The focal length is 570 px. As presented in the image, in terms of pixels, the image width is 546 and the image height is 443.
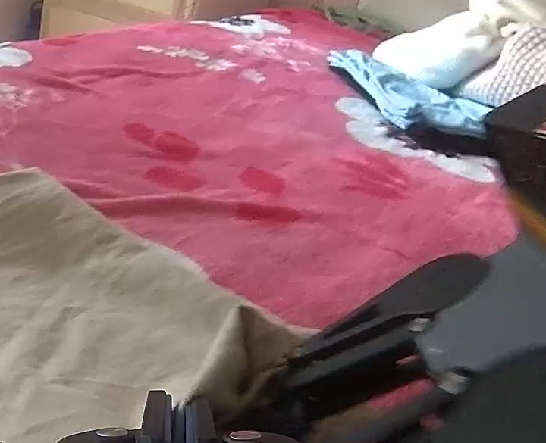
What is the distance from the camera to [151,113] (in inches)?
22.00

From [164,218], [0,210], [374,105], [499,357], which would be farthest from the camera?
[374,105]

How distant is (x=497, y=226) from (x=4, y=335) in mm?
493

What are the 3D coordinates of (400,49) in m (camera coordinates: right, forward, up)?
(0.229, 0.953, 0.301)

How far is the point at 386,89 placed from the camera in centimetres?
78.9

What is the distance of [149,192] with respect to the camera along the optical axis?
42.6 centimetres

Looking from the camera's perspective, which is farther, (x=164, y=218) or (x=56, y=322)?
(x=164, y=218)

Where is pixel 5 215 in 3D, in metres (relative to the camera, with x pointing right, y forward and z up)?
(-0.145, 0.288, 0.005)

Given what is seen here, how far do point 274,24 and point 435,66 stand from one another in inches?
13.59

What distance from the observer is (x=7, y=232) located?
279mm

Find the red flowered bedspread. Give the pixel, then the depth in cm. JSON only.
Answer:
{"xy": [177, 140], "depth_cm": 52.4}

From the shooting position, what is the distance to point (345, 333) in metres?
0.202

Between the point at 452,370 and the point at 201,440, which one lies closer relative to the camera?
the point at 201,440

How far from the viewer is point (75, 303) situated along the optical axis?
0.256 metres

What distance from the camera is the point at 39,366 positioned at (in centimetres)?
20.9

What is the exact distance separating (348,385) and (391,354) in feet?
0.058

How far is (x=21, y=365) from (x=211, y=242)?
0.198 meters

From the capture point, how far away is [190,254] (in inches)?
14.60
